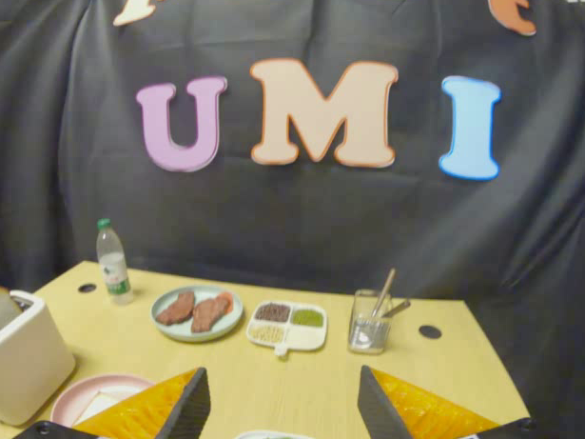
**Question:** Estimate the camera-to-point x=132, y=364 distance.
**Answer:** 47.2 centimeters

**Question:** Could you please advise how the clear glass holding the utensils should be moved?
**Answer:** Gently, keeping it upright

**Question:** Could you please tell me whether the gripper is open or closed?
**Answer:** It is open

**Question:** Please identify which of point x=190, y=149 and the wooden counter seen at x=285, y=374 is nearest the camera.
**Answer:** the wooden counter seen at x=285, y=374

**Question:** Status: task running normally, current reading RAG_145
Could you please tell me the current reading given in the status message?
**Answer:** RAG_145

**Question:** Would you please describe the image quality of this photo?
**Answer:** The photo is bright but looks a little soft and washed out.

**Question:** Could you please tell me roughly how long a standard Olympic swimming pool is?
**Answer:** 50 metres

